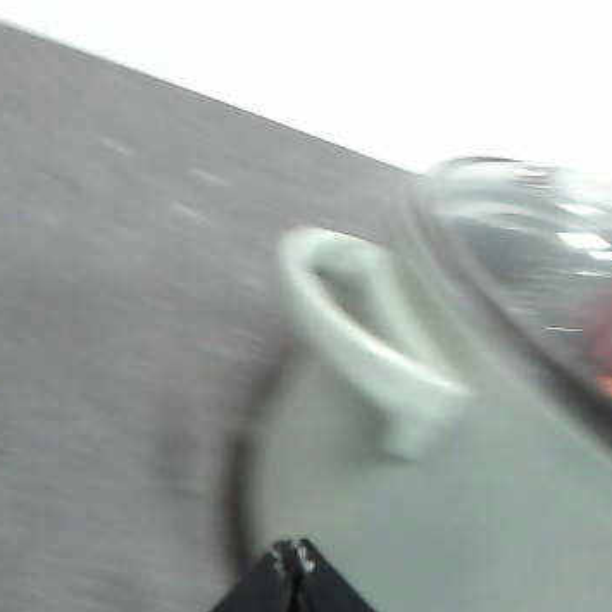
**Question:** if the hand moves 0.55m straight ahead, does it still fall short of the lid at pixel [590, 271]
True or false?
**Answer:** false

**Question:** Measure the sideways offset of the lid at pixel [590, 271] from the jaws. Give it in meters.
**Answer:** 0.132m to the right to line up with the lid at pixel [590, 271].

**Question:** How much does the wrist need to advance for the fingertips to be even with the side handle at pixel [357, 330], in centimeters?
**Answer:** 6.8cm ahead.

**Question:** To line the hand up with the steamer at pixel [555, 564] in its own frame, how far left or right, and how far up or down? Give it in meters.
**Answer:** The in-plane displacement from the gripper axis to the steamer at pixel [555, 564] amounts to 0.061m to the right and 0.025m down.

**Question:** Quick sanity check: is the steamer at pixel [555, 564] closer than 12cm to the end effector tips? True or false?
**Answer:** true

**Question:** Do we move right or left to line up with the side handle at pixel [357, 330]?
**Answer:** Right.

